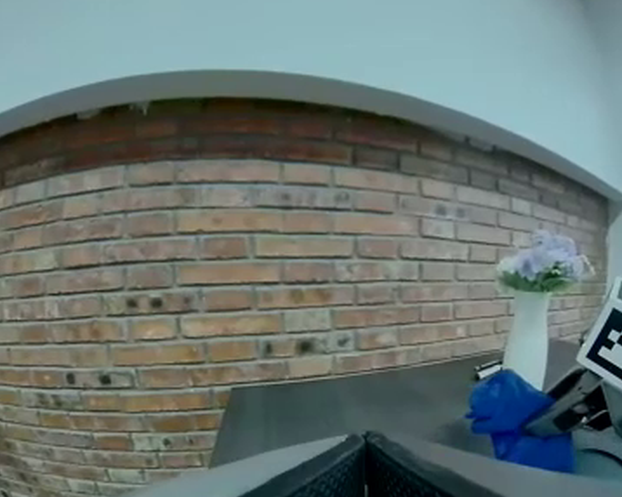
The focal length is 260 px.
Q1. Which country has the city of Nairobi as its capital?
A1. Kenya

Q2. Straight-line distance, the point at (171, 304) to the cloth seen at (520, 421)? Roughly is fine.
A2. about 67 cm

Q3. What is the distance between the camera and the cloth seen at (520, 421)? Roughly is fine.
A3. about 19 cm

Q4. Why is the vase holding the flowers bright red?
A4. It isn't red; it's white.

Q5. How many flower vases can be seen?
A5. There is one flower vase.

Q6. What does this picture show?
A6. A dark tabletop against a brick wall, with a white vase of pale purple flowers, a crumpled blue item and a black-and-white marker on the right.

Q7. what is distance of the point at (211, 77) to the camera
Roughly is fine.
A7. about 52 cm

